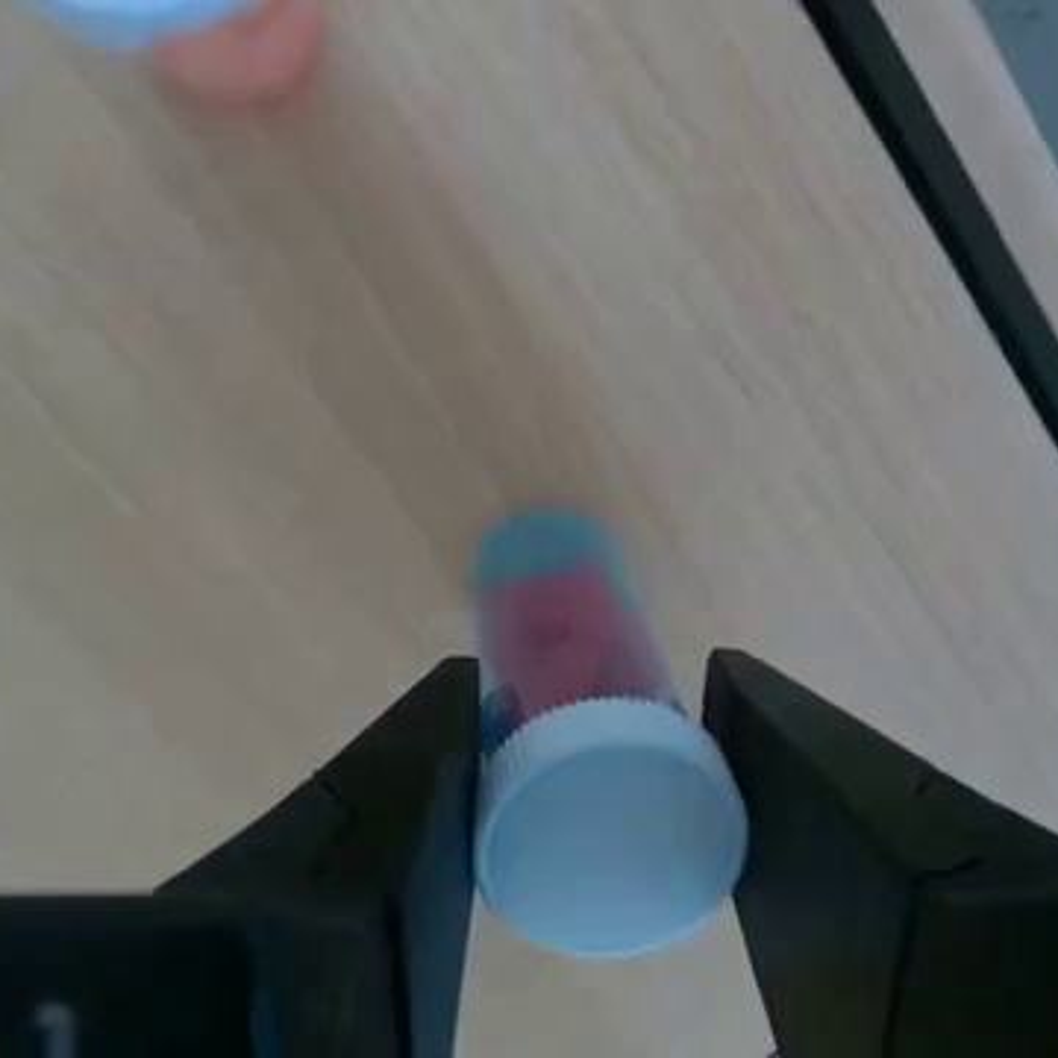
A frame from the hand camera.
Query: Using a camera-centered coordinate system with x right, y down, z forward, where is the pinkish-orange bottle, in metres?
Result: (-0.034, -0.062, 0.121)
